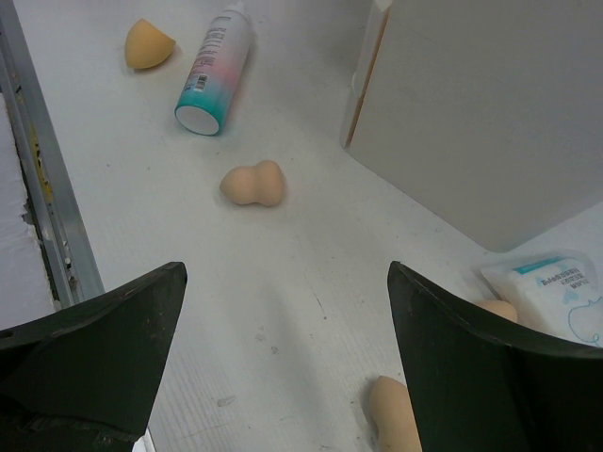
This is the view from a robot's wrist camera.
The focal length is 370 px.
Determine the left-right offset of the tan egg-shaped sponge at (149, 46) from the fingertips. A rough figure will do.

Just about 15 cm to the left.

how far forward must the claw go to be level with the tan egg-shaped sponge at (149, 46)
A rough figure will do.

Close to 29 cm.

